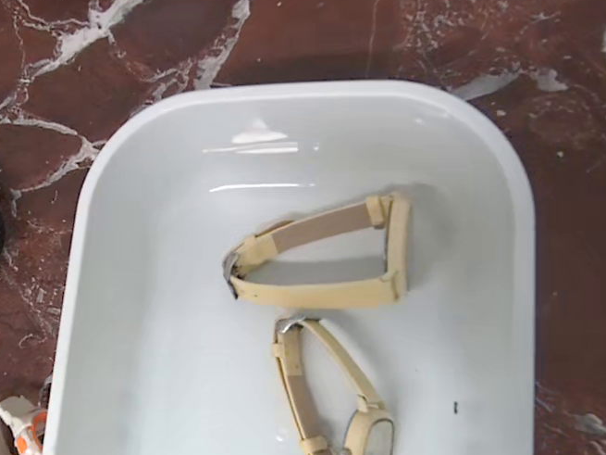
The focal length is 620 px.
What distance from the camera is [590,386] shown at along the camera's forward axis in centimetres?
27.7

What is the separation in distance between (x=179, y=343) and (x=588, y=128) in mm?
191

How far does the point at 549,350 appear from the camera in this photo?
0.28 meters

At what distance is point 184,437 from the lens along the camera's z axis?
0.28 metres

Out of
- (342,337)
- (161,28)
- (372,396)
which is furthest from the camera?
(161,28)

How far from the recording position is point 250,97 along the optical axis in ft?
0.82

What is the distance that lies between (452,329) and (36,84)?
0.820 feet

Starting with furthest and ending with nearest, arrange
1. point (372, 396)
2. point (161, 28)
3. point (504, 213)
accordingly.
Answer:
1. point (161, 28)
2. point (372, 396)
3. point (504, 213)

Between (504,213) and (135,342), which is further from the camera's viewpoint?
(135,342)

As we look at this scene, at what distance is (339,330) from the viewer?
0.28 meters

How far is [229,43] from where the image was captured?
333 millimetres

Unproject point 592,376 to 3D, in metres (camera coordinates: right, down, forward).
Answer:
(0.105, 0.055, 0.277)

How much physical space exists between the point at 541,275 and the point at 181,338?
0.496 ft

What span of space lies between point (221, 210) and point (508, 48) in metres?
0.14

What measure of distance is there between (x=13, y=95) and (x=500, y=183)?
0.26 m

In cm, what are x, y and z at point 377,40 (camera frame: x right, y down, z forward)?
(3.0, -8.1, 32.3)

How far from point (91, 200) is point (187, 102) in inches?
2.12

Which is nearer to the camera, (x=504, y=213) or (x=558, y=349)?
(x=504, y=213)

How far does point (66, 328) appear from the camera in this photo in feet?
0.76

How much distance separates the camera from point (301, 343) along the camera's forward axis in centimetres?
28.4

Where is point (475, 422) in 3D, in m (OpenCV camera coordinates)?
(0.063, 0.072, 0.270)

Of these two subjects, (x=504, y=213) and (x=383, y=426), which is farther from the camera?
(x=383, y=426)

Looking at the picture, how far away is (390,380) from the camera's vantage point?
27.8 centimetres
